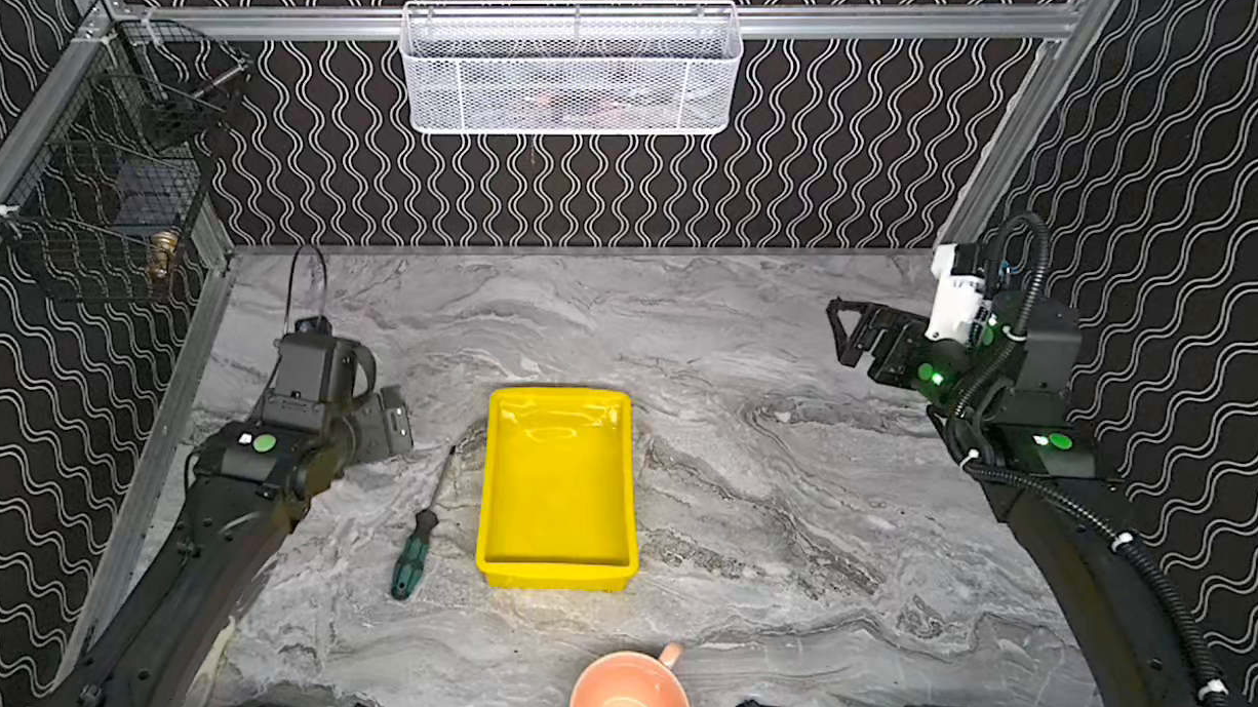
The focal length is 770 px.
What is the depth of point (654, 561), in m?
0.913
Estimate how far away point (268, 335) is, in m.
1.134
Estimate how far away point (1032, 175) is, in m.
1.066
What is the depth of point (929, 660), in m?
0.845
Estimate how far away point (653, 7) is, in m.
0.964
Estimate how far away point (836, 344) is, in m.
0.740
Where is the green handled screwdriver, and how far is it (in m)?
(411, 561), 0.884 m
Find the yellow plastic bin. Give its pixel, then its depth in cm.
(559, 468), 98.4 cm
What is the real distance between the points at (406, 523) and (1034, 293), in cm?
69.9
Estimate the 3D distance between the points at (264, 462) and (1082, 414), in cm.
96.4
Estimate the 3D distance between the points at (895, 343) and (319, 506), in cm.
68.5
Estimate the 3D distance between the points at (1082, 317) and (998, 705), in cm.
48.0
